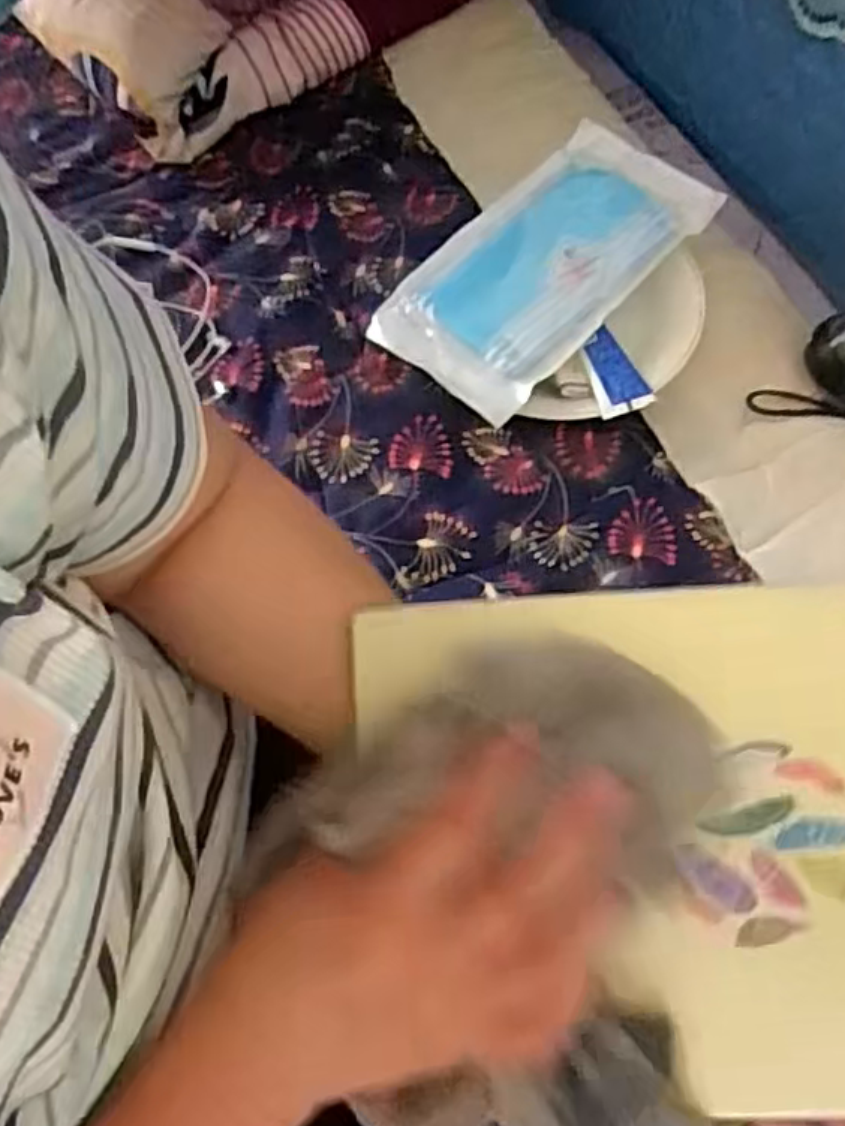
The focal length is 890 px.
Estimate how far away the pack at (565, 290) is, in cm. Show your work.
Edges: (433, 379), (656, 157)
Physical size ≈ 22.5 cm
Apparent size = sqrt((656 - 433)^2 + (379 - 157)^2) = 315 px
Depth = focal length * physical size / apparent size = 890 * 22.5 / 315 = 63.6 cm
